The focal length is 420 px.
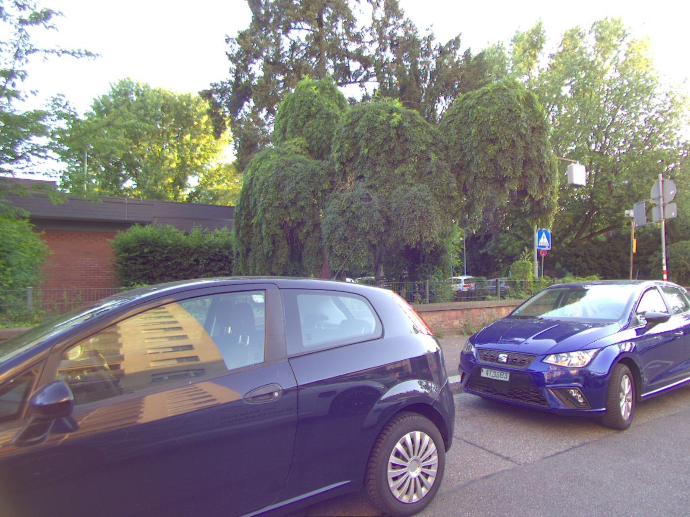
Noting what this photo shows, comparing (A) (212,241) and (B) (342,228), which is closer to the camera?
(B) (342,228)

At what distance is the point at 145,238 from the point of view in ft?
43.8

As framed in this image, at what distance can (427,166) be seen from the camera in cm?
923

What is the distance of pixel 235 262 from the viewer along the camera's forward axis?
11.4 metres

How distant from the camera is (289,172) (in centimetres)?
977

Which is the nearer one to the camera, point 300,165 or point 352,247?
point 352,247

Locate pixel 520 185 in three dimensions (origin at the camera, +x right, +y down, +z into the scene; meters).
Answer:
(3.87, -1.54, 9.28)

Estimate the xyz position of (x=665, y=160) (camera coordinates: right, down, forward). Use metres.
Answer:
(19.46, -5.70, 25.49)

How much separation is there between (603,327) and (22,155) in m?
10.1

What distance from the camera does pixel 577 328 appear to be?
168 inches

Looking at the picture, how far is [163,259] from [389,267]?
7.26m

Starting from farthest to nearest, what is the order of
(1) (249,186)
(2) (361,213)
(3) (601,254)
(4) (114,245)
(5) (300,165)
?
(3) (601,254) > (4) (114,245) > (1) (249,186) > (5) (300,165) > (2) (361,213)

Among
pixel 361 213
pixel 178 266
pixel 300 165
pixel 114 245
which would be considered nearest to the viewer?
pixel 361 213

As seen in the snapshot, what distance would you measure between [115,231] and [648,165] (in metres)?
30.3

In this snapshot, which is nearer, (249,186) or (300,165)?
(300,165)

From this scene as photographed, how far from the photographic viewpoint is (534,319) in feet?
16.1

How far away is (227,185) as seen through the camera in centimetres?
4434

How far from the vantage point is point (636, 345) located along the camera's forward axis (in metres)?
4.32

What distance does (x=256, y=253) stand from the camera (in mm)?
10182

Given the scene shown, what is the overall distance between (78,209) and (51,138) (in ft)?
21.2

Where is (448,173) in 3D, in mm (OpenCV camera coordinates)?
(2305, -1819, 9440)

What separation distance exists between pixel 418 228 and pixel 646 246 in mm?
25652

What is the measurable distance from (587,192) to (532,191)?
1001 inches
